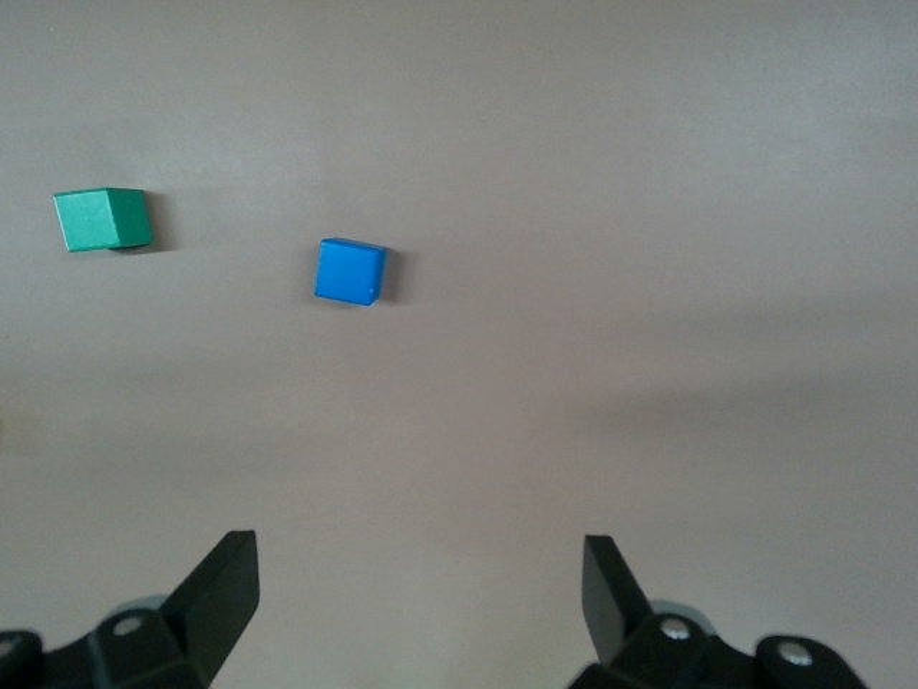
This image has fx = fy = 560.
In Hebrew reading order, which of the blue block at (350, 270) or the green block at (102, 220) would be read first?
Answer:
The blue block
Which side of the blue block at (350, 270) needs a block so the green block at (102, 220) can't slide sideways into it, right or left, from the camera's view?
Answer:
Left
